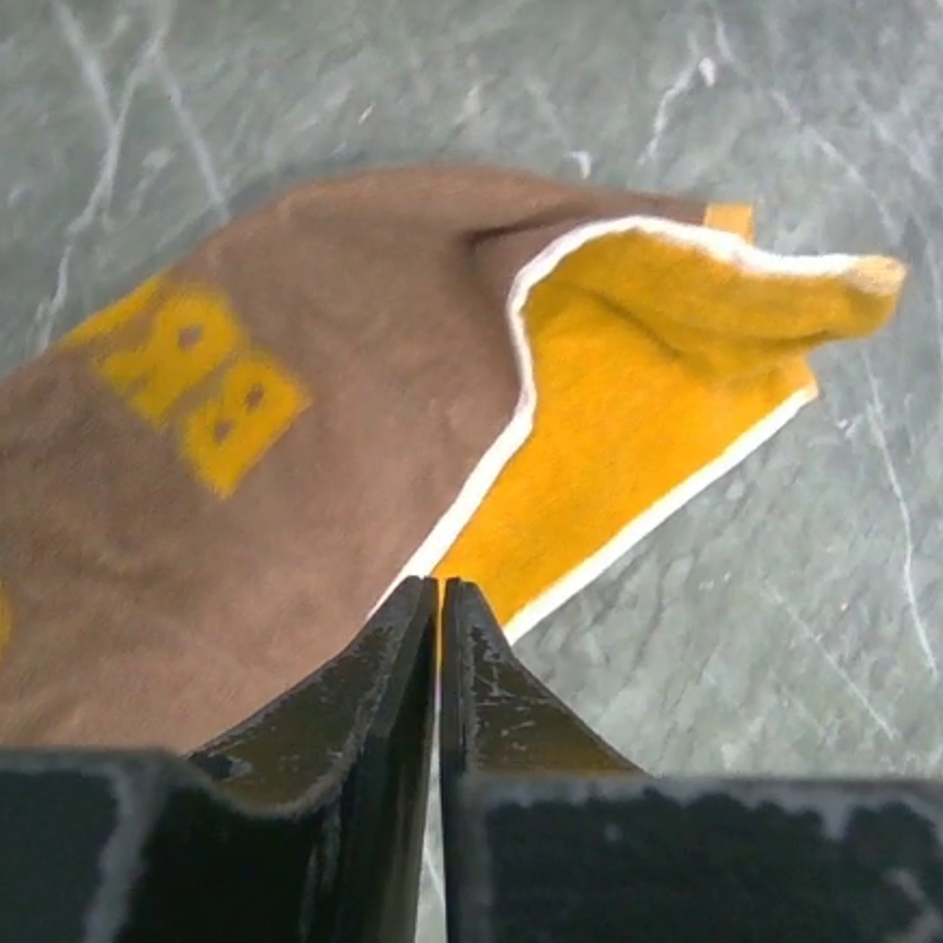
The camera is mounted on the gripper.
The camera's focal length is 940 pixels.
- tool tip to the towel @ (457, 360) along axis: 127 mm
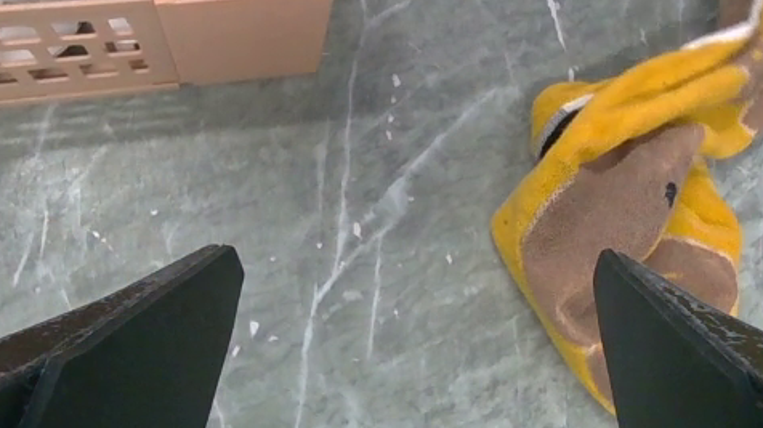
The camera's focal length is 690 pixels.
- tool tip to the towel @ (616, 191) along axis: 119 mm
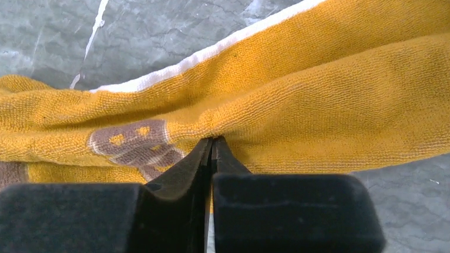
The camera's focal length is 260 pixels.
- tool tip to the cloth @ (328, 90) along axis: 12 mm
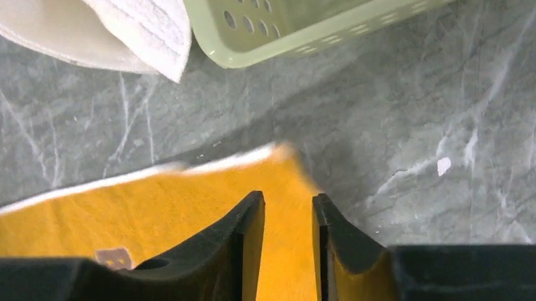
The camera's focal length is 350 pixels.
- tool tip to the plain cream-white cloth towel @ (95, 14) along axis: 131 mm
